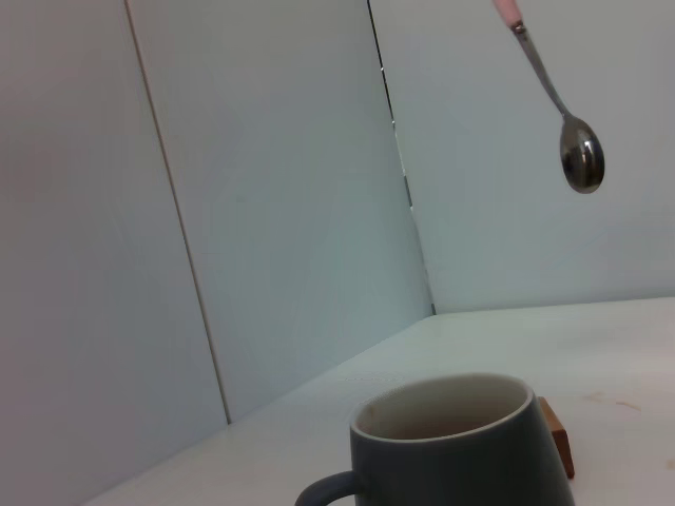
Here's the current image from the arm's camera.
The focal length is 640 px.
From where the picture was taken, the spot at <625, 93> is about 727 millimeters away.
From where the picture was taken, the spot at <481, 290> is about 892 millimeters away.
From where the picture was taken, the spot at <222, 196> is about 665 millimeters away.
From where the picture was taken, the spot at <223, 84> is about 688 millimeters away.
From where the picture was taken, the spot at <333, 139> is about 819 millimeters away.
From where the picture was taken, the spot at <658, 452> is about 379 millimeters away.
